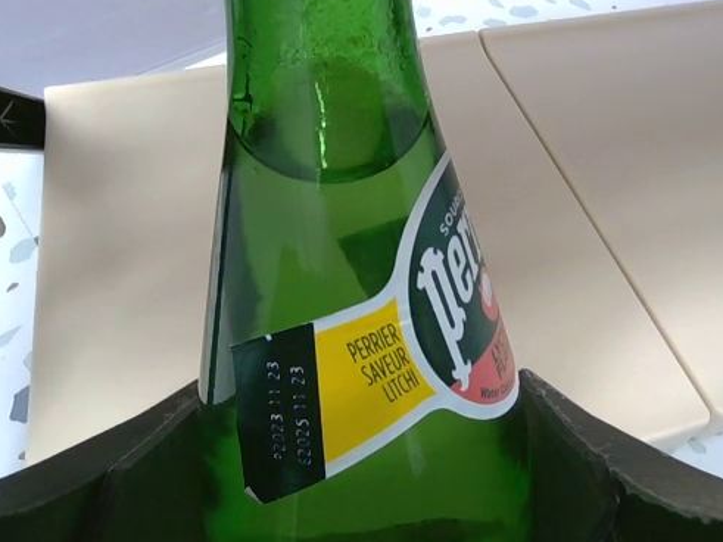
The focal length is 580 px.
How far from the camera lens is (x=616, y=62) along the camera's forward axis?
0.314 m

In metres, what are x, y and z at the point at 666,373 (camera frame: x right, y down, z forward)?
(0.113, 0.038, 0.204)

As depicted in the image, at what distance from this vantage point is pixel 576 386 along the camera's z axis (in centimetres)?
20.1

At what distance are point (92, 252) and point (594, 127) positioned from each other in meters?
0.239

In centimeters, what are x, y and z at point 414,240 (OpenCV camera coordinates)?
(0.7, -0.4, 7.9)

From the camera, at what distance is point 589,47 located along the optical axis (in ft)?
1.054

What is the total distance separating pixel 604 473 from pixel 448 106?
242mm

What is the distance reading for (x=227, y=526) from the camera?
8.9 cm

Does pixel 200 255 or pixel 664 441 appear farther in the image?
pixel 200 255

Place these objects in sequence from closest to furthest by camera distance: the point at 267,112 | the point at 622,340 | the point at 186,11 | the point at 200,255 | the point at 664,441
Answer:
the point at 267,112
the point at 664,441
the point at 622,340
the point at 200,255
the point at 186,11

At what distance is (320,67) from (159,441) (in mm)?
67

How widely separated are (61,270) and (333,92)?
198 millimetres

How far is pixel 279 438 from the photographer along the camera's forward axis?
80 mm

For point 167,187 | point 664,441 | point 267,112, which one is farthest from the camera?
point 167,187

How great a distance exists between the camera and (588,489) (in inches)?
3.38

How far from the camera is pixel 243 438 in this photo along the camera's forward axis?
0.273ft

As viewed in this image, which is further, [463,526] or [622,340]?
[622,340]

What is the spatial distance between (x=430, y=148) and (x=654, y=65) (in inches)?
11.63

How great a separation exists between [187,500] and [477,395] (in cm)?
6.3

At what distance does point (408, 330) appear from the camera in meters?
0.079

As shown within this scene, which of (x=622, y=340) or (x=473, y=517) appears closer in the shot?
(x=473, y=517)

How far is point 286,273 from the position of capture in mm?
78

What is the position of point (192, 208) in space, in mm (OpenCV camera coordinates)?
(-72, -27, 254)
